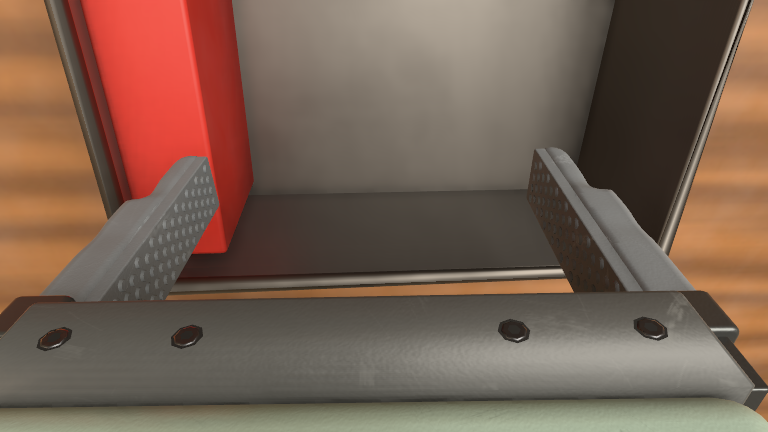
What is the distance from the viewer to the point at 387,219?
0.838 feet

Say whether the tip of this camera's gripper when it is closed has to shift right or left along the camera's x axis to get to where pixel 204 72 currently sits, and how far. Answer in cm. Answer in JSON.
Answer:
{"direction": "left", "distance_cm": 6.5}

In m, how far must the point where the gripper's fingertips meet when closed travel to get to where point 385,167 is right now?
0.12

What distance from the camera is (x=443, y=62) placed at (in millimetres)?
254

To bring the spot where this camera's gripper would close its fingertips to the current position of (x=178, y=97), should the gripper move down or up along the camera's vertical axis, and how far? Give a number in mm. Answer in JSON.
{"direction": "up", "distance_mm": 31}

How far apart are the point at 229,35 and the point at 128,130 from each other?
74 millimetres

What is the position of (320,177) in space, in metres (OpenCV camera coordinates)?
(-0.038, -0.023, 0.279)

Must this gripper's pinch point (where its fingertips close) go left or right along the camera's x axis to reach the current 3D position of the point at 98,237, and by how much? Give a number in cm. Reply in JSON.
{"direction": "left", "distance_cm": 6.8}

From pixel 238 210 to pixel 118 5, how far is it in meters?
0.10

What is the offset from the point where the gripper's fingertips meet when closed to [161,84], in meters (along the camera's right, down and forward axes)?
(-0.077, -0.035, 0.007)

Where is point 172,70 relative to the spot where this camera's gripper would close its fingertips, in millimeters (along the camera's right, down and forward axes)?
(-72, -39, 5)

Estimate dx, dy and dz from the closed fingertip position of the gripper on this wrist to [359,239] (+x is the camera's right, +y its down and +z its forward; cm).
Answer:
(-0.8, 2.6, 7.3)

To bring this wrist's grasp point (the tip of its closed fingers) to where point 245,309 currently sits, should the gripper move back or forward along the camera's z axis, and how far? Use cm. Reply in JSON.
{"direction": "back", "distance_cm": 8.7}

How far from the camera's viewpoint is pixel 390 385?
0.06 m

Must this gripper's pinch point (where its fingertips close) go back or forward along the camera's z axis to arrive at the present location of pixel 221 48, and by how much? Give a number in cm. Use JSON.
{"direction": "forward", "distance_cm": 4.2}

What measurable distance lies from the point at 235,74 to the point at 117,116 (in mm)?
72

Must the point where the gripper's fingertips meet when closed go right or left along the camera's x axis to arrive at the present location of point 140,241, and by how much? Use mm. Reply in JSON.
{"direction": "left", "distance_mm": 57}

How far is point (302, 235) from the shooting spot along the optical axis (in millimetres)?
238

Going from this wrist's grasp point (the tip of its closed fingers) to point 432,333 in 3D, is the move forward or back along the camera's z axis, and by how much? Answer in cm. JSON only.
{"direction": "back", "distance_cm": 9.2}

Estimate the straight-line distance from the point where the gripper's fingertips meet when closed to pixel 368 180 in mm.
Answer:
120
